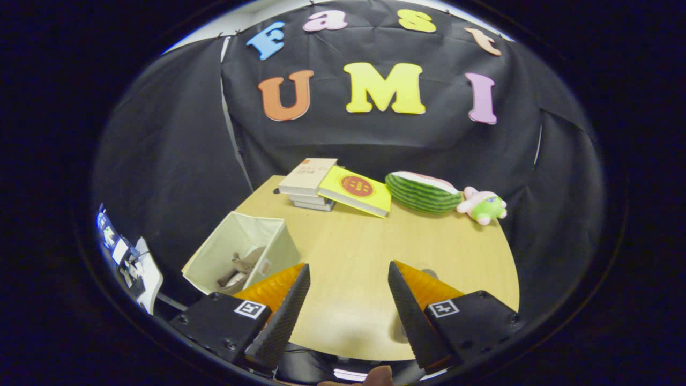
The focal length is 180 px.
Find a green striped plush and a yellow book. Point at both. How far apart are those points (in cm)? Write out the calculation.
Green striped plush: at (430, 199), depth ≈ 58.5 cm
Yellow book: at (346, 186), depth ≈ 66.6 cm
Offset in the image plane ≈ 30.4 cm
Depth offset = 66.6 − 58.5 = 8.1 cm
Distance = √(offset in the image plane² + depth offset²) = √(30.4² + 8.1²) = 31.5 cm
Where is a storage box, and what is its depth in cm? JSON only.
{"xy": [244, 232], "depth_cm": 47.5}
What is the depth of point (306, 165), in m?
0.83
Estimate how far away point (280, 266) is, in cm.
37.9
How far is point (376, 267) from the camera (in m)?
0.46
